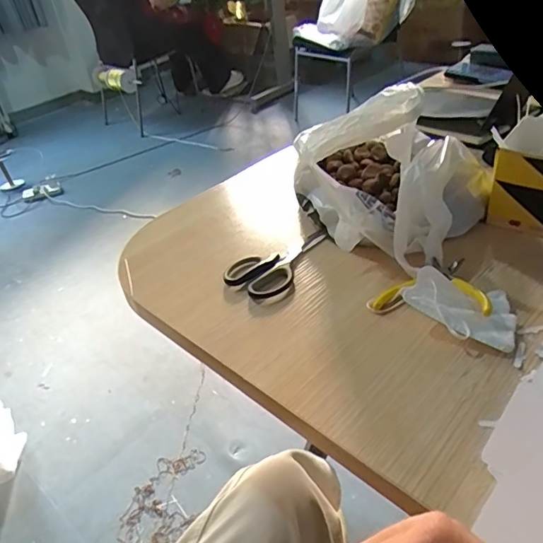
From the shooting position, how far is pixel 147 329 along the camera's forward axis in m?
1.658

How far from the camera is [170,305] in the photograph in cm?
54.4

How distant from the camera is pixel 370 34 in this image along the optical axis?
8.586 feet

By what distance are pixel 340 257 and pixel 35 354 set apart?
1.415m

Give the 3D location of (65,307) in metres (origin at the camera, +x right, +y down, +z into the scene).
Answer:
(-0.771, 0.133, 1.846)

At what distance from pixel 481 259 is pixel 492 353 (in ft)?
0.463

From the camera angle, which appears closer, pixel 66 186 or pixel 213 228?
pixel 213 228

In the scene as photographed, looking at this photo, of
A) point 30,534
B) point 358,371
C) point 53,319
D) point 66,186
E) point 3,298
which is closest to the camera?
point 358,371

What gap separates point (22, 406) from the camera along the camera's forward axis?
1.451 m

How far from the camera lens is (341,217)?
0.552 metres

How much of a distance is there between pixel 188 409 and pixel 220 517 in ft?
2.806

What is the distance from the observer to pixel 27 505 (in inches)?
47.07

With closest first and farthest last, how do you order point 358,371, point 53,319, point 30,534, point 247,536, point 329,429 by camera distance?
point 329,429
point 358,371
point 247,536
point 30,534
point 53,319

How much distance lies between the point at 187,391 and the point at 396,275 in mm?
1020

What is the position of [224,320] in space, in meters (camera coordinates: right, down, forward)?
(-0.049, 0.051, 0.514)

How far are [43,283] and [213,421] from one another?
1091 mm

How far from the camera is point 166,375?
1.498 metres

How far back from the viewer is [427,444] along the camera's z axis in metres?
0.375

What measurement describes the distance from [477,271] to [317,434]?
0.258 m

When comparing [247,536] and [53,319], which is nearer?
[247,536]

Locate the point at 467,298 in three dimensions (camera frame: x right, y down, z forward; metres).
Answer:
(0.185, 0.025, 0.466)

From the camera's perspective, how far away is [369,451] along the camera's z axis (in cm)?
37.7

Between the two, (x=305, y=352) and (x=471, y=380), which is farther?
(x=305, y=352)
